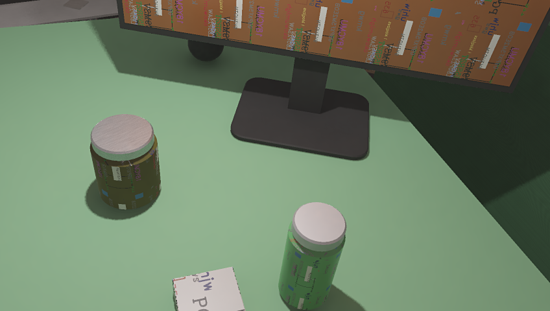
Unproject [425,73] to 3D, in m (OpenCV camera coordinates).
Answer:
(0.224, -0.122, 0.734)

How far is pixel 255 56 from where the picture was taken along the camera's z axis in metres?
0.95

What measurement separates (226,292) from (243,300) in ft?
0.11

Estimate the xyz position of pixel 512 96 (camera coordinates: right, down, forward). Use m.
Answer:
(0.459, -0.115, 0.959)

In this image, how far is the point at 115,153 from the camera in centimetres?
58.1

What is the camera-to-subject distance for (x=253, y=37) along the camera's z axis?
738 millimetres

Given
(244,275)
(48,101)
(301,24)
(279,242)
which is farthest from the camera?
(48,101)

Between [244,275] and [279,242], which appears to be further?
[279,242]

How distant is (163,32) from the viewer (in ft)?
2.48

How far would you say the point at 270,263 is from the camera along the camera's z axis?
2.007ft

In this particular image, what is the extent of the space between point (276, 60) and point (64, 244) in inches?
20.62

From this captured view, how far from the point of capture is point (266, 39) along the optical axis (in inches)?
29.00

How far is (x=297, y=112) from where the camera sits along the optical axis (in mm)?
823

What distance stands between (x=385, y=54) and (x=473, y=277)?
0.33 meters

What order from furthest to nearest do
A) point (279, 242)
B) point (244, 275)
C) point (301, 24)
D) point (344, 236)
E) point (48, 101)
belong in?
point (48, 101)
point (301, 24)
point (279, 242)
point (244, 275)
point (344, 236)

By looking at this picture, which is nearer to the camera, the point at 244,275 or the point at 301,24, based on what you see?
the point at 244,275

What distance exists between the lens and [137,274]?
58.2 cm

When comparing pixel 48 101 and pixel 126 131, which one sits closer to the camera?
pixel 126 131

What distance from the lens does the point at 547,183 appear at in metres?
0.92

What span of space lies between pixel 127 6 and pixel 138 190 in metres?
0.29

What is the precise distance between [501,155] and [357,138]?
401 mm

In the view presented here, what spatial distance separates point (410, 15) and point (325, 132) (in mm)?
219

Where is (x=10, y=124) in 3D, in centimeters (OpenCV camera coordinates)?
(-40.1, -4.7, 74.8)
